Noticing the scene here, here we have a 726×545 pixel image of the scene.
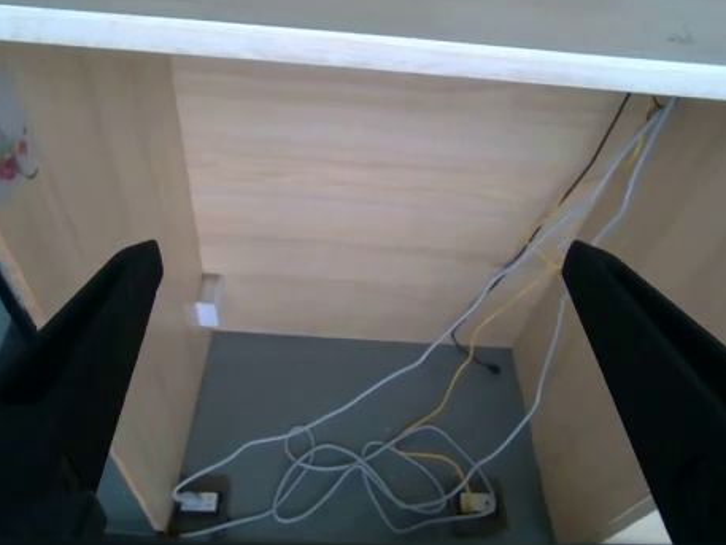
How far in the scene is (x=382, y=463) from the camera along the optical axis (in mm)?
1114

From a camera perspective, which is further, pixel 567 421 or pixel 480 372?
pixel 480 372

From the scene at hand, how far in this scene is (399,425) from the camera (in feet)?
3.828

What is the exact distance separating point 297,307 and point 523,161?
565 millimetres

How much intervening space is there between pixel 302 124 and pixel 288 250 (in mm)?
285

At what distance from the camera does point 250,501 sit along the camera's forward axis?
1037mm

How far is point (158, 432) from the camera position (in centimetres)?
84.9

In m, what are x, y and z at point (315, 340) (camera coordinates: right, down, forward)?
(-0.113, 0.164, 1.271)

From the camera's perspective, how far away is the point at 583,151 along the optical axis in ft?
3.024

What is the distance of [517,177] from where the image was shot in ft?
3.143

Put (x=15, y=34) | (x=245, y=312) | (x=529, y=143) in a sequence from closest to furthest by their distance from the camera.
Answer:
1. (x=15, y=34)
2. (x=529, y=143)
3. (x=245, y=312)

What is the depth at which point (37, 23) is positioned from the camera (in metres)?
0.244

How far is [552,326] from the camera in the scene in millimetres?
1135

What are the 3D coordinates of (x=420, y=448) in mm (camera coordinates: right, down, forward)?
(121, 373, 1139)

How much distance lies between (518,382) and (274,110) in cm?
82.5

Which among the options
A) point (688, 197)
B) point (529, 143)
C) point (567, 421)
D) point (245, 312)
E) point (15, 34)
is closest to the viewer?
point (15, 34)

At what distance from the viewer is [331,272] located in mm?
1120

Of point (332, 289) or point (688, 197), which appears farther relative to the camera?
point (332, 289)

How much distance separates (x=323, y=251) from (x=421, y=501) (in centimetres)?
53.6

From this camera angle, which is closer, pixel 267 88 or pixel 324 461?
pixel 267 88

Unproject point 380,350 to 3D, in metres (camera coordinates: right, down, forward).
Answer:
(0.042, 0.186, 1.275)

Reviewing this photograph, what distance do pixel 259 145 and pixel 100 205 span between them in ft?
1.239

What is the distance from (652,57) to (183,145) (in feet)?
2.511
